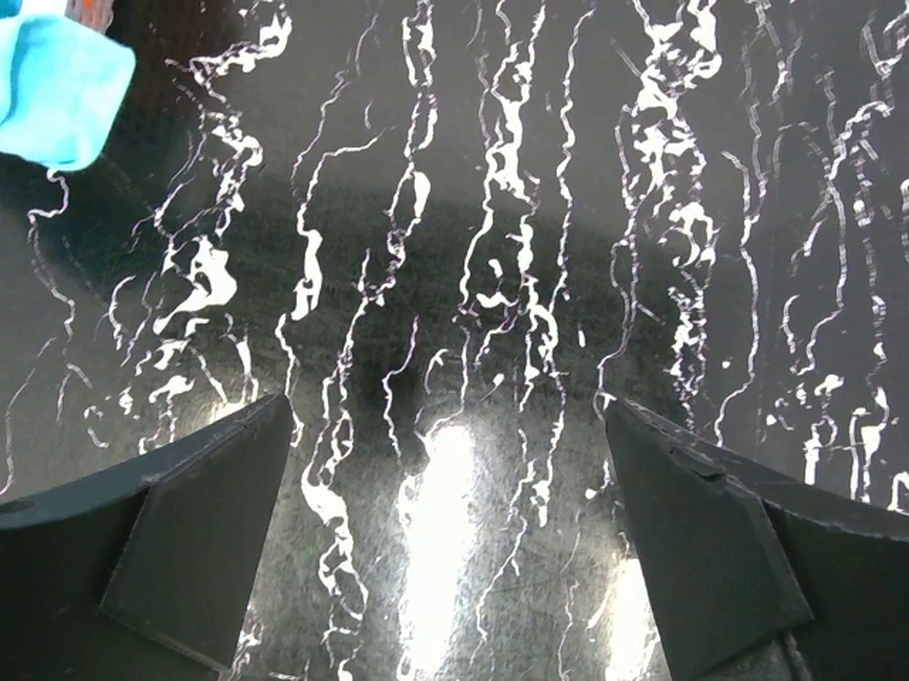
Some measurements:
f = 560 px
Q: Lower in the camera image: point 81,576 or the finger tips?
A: point 81,576
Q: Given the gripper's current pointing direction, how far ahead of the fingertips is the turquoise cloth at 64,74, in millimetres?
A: about 121 mm
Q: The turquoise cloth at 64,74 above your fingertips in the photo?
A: yes
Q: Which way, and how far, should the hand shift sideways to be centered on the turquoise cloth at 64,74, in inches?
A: left: 5.6 in
